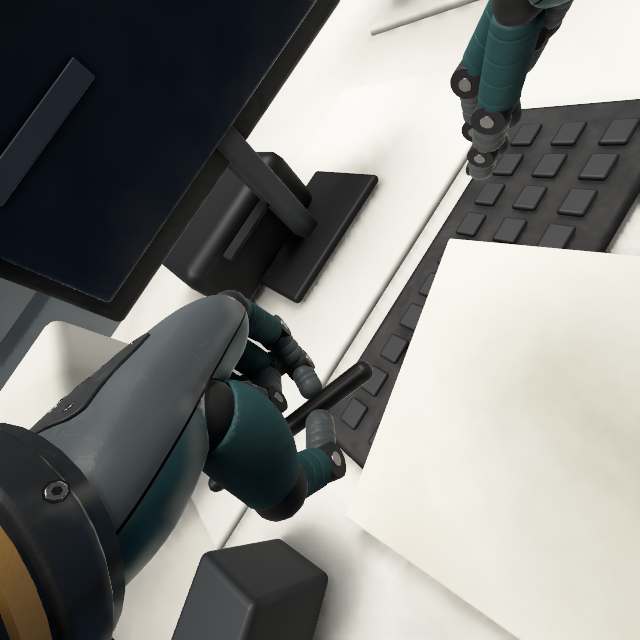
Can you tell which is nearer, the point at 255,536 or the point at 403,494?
the point at 403,494

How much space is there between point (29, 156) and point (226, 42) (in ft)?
0.844

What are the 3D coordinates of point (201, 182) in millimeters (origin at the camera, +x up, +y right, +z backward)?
(199, -172, -450)

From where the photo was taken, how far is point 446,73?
60.1cm

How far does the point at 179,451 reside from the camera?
7.5cm

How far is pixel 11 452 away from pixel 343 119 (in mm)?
860

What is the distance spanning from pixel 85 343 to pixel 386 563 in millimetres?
553

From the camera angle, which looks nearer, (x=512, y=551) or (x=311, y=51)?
(x=512, y=551)

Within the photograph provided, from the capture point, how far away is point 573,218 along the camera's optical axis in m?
0.358

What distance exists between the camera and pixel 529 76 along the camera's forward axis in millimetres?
502

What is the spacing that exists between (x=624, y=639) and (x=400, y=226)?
1.601 ft

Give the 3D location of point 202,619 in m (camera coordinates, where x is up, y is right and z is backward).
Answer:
(-0.285, -0.112, -0.295)

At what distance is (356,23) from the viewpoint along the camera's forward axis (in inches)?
37.30

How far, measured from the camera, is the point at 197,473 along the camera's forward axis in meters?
0.080

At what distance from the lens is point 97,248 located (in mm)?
371

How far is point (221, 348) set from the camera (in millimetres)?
106

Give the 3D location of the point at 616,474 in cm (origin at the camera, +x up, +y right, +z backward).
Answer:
(-12.8, 24.6, -25.8)

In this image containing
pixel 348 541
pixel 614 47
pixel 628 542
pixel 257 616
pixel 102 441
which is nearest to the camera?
pixel 102 441

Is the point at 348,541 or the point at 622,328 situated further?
the point at 348,541

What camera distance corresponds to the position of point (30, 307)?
211.6 centimetres

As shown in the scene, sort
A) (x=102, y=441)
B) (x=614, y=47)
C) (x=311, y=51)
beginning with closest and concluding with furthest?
(x=102, y=441), (x=614, y=47), (x=311, y=51)

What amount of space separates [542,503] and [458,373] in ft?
0.429

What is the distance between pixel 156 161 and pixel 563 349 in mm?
495
